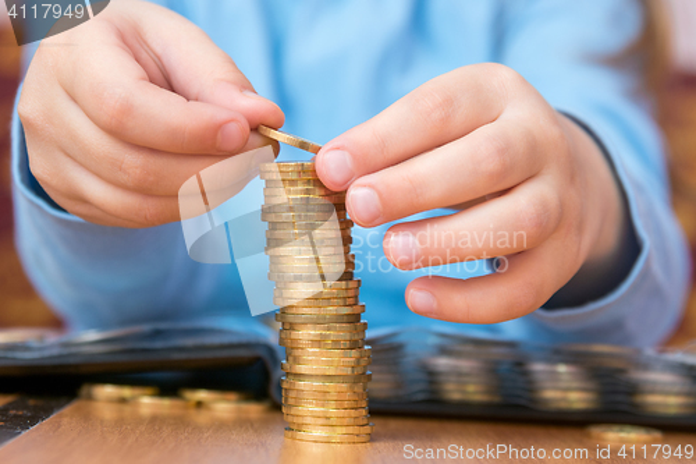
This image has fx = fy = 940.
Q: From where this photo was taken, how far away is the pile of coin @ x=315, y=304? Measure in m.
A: 0.239
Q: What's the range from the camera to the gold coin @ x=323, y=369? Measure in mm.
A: 239
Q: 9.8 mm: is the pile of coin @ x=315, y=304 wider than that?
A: Yes.
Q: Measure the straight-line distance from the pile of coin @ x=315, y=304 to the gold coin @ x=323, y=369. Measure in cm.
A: 1.7
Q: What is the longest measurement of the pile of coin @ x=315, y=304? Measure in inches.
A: 3.1
